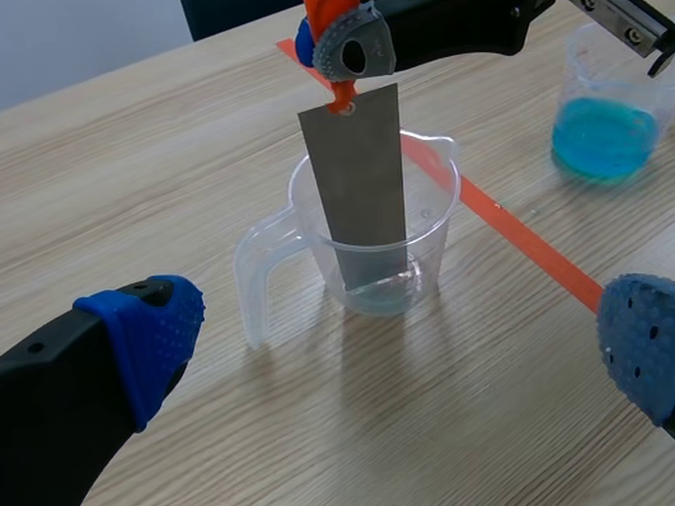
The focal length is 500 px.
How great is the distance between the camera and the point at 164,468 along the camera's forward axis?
274 millimetres

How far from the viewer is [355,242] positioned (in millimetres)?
274

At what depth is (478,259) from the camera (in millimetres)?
344

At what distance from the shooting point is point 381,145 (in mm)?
233

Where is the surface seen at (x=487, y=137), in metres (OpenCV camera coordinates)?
(0.128, -0.098, 0.425)

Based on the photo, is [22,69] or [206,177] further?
[22,69]

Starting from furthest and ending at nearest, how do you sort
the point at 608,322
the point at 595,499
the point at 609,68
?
the point at 609,68, the point at 595,499, the point at 608,322

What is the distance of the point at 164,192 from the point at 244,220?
7.9cm

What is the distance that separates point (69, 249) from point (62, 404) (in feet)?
1.13

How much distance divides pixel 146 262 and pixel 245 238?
0.250 ft

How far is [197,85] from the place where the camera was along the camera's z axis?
1.677ft

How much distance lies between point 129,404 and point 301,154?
35.4 cm

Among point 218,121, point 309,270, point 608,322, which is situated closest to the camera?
point 608,322

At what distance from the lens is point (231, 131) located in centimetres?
45.9

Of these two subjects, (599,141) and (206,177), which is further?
(206,177)

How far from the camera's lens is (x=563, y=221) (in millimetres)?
358

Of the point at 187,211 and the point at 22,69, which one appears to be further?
the point at 22,69

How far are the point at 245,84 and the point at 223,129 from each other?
0.07 metres

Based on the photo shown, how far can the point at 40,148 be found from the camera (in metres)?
0.47

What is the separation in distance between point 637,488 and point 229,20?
2.065ft

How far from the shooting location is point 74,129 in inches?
18.98

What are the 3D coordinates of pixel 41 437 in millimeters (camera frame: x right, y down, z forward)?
(-46, 29, 77)

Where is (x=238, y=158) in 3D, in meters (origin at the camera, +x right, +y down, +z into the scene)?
(-0.084, -0.081, 0.435)
